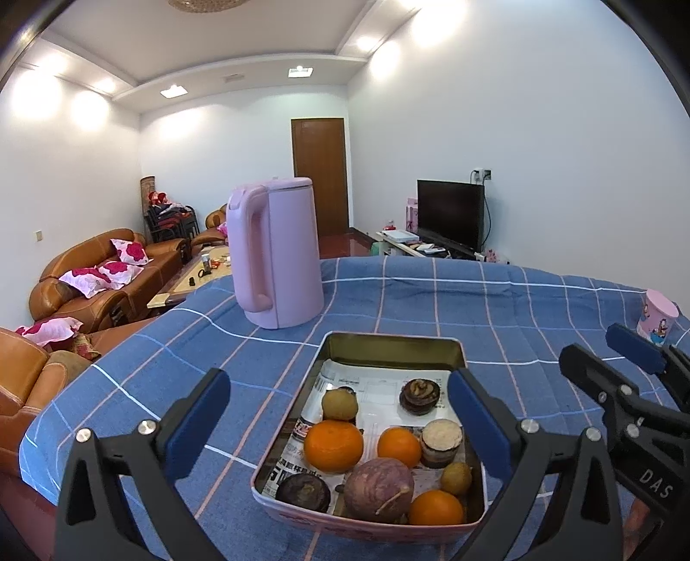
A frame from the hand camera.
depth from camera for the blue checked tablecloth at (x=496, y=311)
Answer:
about 0.37 m
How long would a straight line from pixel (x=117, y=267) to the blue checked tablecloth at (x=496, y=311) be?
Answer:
about 2.65 m
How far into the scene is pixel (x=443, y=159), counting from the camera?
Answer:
about 1.82 m
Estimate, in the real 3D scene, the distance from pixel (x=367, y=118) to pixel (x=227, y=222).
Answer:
about 3.65 m
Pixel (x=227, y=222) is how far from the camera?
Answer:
about 0.28 m
